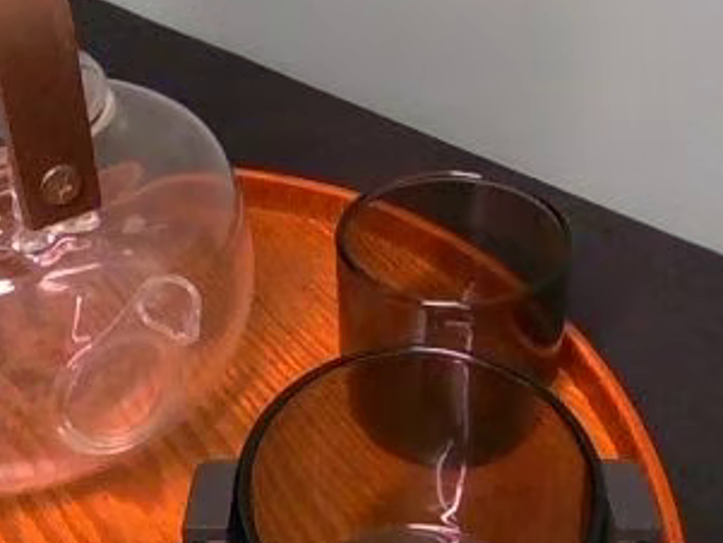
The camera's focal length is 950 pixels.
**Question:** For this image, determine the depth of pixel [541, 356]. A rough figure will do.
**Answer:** The camera is 27 cm from pixel [541, 356].

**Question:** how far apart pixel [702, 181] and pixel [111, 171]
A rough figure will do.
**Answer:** ~24 cm

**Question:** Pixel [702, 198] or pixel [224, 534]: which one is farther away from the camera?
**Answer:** The more distant is pixel [702, 198].

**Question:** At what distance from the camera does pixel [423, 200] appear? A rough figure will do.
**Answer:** That's 29 cm.

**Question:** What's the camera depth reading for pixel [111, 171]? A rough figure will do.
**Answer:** About 26 cm.

